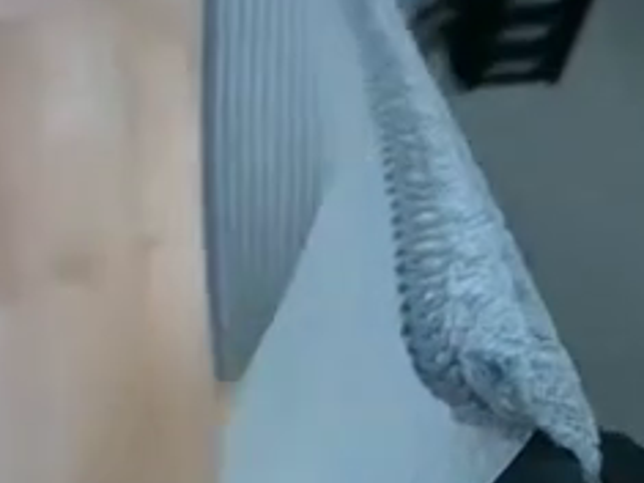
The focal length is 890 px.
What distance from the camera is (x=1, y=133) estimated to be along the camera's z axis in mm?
588

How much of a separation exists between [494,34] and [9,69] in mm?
415

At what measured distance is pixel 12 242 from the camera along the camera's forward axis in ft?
1.787

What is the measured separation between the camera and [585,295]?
1.544 metres

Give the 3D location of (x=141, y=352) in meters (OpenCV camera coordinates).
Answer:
(-0.095, 0.062, 0.510)

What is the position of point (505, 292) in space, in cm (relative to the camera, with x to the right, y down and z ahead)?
(2.5, 0.7, 11.6)

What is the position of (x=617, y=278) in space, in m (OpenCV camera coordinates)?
(0.544, 0.066, 1.571)

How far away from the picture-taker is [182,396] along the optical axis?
1.632 feet

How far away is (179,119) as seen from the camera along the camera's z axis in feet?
1.979

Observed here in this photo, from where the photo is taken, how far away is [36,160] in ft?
1.895

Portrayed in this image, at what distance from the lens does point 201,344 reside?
20.24 inches

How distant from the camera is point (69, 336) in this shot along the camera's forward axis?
51.5 cm

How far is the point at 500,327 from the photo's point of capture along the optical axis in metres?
0.112
